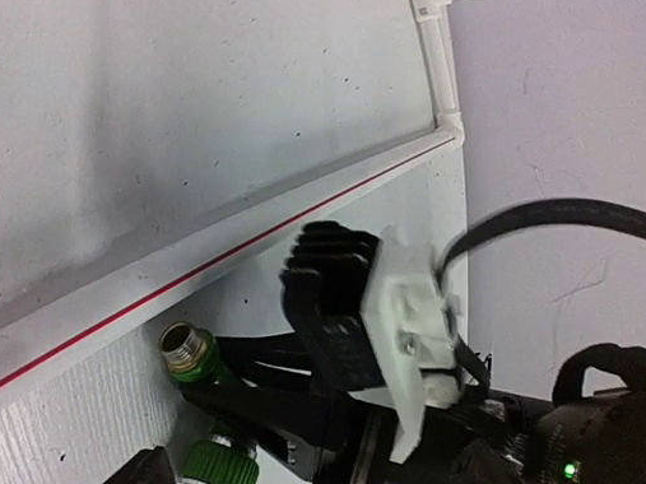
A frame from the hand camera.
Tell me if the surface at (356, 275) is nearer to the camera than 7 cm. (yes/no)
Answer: no
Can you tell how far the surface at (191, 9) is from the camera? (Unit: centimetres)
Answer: It's about 21.5 cm away.
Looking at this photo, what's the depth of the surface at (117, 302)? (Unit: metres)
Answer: Estimated at 0.156 m.
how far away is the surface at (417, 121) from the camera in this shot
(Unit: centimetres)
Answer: Maybe 48.9 cm.
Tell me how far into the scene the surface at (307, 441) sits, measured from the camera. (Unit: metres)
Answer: That's 0.158 m.
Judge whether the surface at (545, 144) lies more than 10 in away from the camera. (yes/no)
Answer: yes
